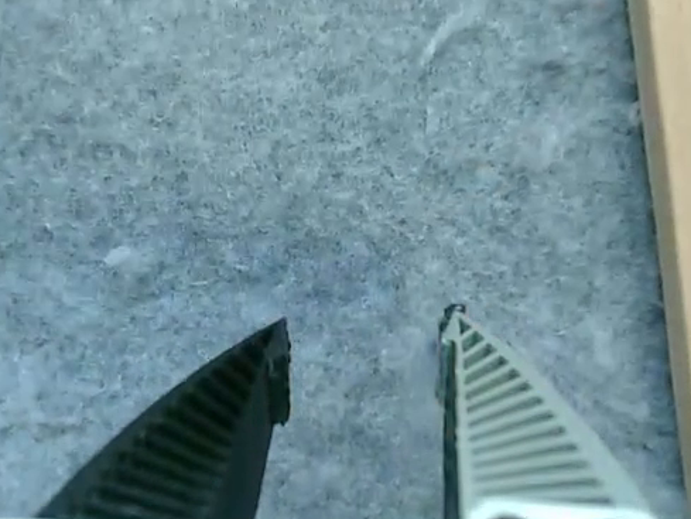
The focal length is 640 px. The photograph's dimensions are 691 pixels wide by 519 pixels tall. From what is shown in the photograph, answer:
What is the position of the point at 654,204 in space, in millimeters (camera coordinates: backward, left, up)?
(-132, -63, 11)

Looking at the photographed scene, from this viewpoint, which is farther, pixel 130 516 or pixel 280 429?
pixel 280 429

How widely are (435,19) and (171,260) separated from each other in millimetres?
78

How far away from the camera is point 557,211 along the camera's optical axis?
13.8 cm

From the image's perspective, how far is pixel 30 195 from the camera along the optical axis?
0.143 meters

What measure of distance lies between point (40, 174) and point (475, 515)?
11.8cm

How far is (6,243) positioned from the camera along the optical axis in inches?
5.70

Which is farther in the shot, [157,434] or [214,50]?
[214,50]

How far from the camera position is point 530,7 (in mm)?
135

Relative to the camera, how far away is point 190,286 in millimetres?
143

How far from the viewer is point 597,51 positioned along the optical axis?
13.5 centimetres

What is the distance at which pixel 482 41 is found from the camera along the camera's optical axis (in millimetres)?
136

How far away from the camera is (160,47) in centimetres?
14.0

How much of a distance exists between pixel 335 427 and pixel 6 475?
0.079m

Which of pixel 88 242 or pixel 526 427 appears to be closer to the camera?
pixel 526 427

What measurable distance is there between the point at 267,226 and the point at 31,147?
57 mm

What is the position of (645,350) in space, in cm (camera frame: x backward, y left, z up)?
(-13.9, -6.4, -1.9)

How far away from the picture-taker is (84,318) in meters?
0.144

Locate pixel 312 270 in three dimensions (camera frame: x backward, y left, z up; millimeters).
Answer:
(-142, 7, -3)

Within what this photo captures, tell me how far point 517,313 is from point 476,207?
0.025 m

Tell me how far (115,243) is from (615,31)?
0.117 meters
